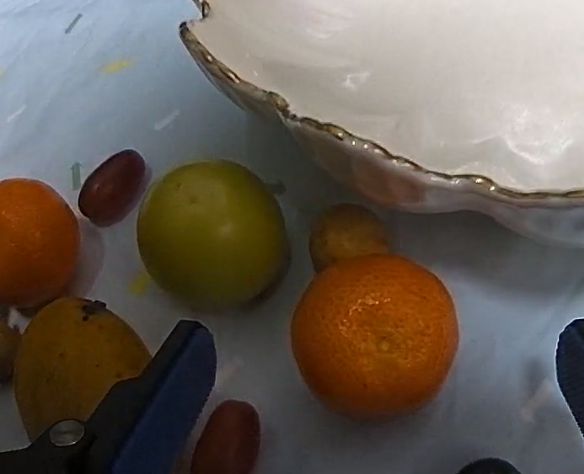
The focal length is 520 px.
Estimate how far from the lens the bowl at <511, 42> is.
20.6 centimeters
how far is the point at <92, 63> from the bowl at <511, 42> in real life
21.2 centimeters
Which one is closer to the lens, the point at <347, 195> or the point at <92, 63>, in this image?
the point at <347, 195>
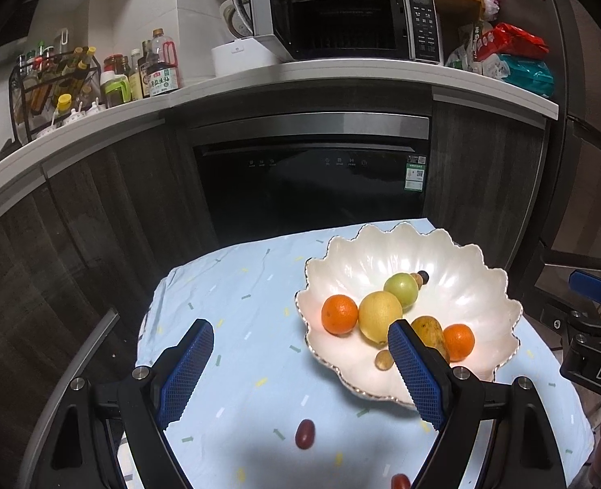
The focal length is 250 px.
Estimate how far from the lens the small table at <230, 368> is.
26.3 centimeters
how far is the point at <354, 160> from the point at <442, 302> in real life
35.2 centimeters
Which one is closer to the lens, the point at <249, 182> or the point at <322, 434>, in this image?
the point at <322, 434>
